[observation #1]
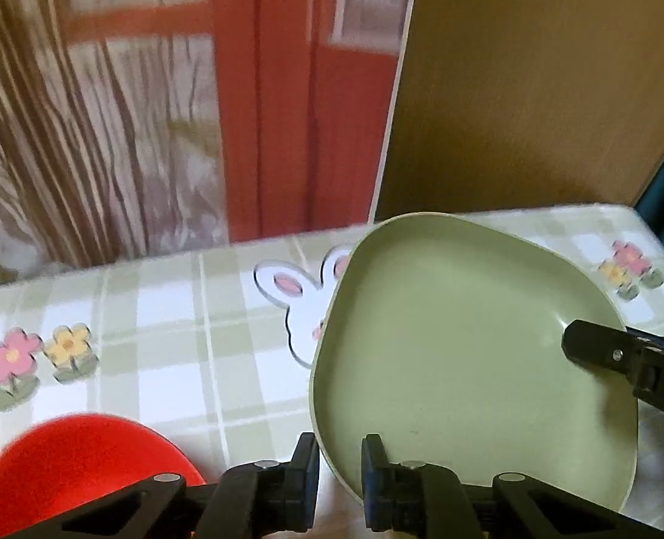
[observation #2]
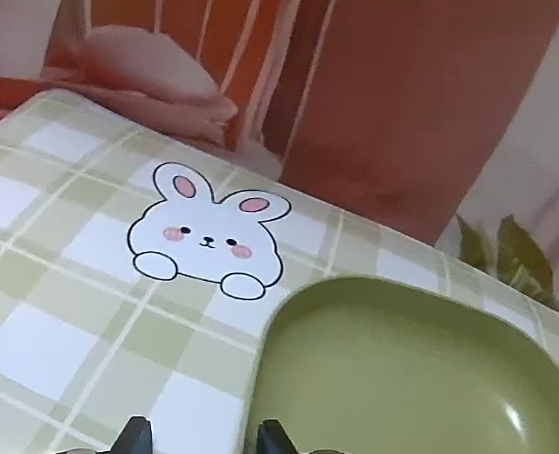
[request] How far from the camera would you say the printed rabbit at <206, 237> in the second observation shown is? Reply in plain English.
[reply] From where the picture was taken, the printed rabbit at <206, 237> in the second observation shown is about 0.242m away.
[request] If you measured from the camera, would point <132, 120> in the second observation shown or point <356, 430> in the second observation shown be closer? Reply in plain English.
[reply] Between point <132, 120> in the second observation shown and point <356, 430> in the second observation shown, the one closer to the camera is point <356, 430> in the second observation shown.
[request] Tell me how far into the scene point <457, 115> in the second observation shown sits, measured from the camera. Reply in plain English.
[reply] From the lens, point <457, 115> in the second observation shown is about 0.281m away.
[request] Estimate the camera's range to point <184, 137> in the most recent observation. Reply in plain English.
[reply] Looking through the camera, point <184, 137> in the most recent observation is about 0.332m away.
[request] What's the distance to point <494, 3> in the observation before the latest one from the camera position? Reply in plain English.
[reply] The depth of point <494, 3> in the observation before the latest one is 0.236m.
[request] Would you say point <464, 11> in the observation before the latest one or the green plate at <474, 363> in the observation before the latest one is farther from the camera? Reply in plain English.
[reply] For point <464, 11> in the observation before the latest one versus the green plate at <474, 363> in the observation before the latest one, the deeper object is point <464, 11> in the observation before the latest one.
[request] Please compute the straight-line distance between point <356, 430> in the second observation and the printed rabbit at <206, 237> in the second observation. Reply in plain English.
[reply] Going straight from point <356, 430> in the second observation to the printed rabbit at <206, 237> in the second observation covers 0.113m.
